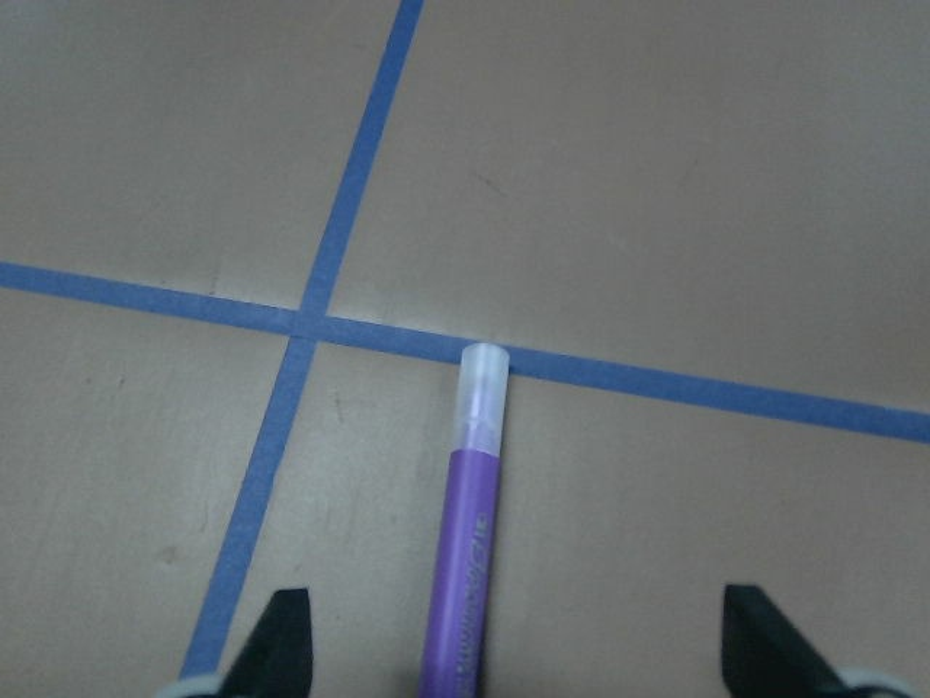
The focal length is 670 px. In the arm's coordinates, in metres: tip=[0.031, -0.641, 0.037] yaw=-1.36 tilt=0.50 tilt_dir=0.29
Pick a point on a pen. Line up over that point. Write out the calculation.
Pen: at (472, 553)
Where the gripper would land: (517, 600)
Error right in the image ~ -0.012 m
Error up in the image ~ 0.013 m
Image right, in the arm's axes = (cos(yaw), sin(yaw)) = (cos(-1.36), sin(-1.36)) = (0.209, -0.978)
Image up, in the arm's axes = (-sin(yaw), cos(yaw)) = (0.978, 0.209)
Move = error right * image right + error up * image up = -0.012 * (0.209, -0.978) + 0.013 * (0.978, 0.209) = (0.010, 0.014) m
Goal = tip + move = (0.031, -0.641) + (0.010, 0.014) = (0.041, -0.627) m
Distance to move = sqrt(0.010**2 + 0.014**2) = 0.017 m
Already lined up (within 0.02 m)? 0.017 < 0.02, so yes
